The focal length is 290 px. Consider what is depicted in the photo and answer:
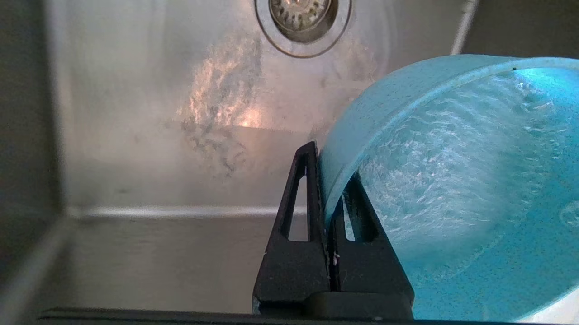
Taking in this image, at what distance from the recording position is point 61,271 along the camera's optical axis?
274 millimetres

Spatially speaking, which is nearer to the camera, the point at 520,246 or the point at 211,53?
the point at 520,246

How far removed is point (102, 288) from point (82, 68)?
0.208 metres

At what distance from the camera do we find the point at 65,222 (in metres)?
0.308

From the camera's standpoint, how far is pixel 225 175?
1.187 feet

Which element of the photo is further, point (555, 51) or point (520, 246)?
point (555, 51)

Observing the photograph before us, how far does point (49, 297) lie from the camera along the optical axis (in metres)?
0.253

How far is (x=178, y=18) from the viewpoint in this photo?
28.3cm

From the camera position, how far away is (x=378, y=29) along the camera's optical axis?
369mm

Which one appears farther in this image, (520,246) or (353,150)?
(520,246)

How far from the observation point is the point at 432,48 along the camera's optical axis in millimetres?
391

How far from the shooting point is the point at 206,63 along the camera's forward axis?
310 millimetres

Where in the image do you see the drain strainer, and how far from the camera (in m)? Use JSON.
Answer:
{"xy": [300, 16], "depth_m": 0.329}

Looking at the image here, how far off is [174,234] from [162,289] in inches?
2.68

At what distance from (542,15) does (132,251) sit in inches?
19.34

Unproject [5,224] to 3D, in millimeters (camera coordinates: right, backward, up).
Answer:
(-210, -213, -43)

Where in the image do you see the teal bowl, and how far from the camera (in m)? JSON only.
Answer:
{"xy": [475, 189], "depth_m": 0.149}

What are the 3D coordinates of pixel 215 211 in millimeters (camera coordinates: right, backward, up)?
(-97, -372, -58)

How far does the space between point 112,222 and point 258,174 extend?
175 mm
